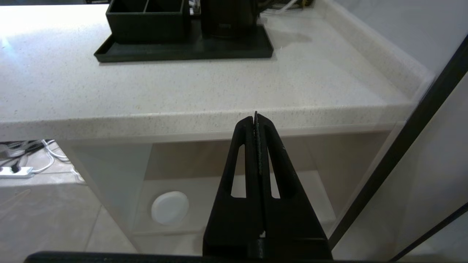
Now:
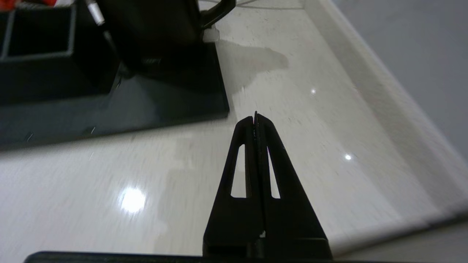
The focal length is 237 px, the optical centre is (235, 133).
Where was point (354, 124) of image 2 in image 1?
[355, 66]
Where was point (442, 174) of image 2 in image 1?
[410, 77]
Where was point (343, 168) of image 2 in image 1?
[346, 82]
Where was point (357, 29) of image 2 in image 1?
[359, 19]
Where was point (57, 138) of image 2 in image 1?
[164, 57]
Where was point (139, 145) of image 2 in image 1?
[214, 64]
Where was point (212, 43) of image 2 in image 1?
[262, 26]
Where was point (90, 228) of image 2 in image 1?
[185, 91]
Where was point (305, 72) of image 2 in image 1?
[323, 44]
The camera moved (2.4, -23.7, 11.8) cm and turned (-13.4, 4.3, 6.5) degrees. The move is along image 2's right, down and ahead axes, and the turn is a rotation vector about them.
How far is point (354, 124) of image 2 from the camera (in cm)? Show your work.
In image 1: (355, 66)
Lens distortion: small
With the camera's turn undone = (355, 66) rotated by (13.4, -4.3, -6.5) degrees = (333, -9)
Disparity in y = -9 − 124 = -133 px
Pixels from centre = -9 − 133 = -142 px
Depth = (focal length × move down − pixels from centre × move ahead) ÷ disparity = (237 × (-23.7) − (-142) × 11.8) ÷ (-133) = (-5616.9 − (-1675.6)) ÷ (-133) = -3941.3 ÷ (-133) = 29.6 cm
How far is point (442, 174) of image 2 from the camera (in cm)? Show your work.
In image 1: (410, 77)
Lens distortion: small
With the camera's turn undone = (410, 77) rotated by (13.4, -4.3, -6.5) degrees = (388, -1)
Disparity in y = -1 − 174 = -175 px
Pixels from centre = -1 − 133 = -134 px
Depth = (focal length × move down − pixels from centre × move ahead) ÷ disparity = (237 × (-23.7) − (-134) × 11.8) ÷ (-175) = (-5616.9 − (-1581.2)) ÷ (-175) = -4035.7 ÷ (-175) = 23.1 cm
